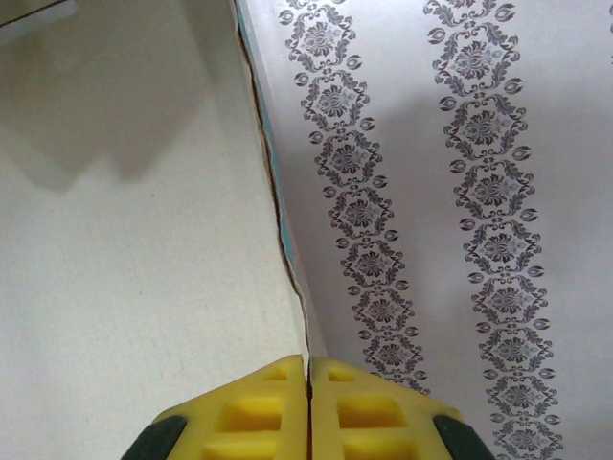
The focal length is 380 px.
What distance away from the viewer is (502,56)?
326 millimetres

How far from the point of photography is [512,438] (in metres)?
0.436

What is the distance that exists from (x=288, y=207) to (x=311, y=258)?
6.5 centimetres

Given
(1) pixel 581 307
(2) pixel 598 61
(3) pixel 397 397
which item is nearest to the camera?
(3) pixel 397 397

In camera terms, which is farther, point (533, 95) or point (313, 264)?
point (313, 264)

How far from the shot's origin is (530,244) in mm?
366

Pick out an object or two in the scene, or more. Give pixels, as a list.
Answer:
- box panel (143, 241)

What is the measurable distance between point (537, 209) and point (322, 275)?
0.232 m

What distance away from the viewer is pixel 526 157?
0.344 m

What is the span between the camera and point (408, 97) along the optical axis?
1.177 ft

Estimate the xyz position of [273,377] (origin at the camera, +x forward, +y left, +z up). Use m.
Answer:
(0.080, 0.007, -0.030)

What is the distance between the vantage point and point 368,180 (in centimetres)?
39.5

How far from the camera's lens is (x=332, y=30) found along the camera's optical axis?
1.181 feet

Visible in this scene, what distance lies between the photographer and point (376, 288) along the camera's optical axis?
431 millimetres

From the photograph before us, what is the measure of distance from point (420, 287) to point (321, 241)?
0.400 feet

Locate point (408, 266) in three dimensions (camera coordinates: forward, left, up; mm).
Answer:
(411, -111, -36)

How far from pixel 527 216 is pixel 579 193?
4.6 centimetres

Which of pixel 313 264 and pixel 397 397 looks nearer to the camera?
pixel 397 397
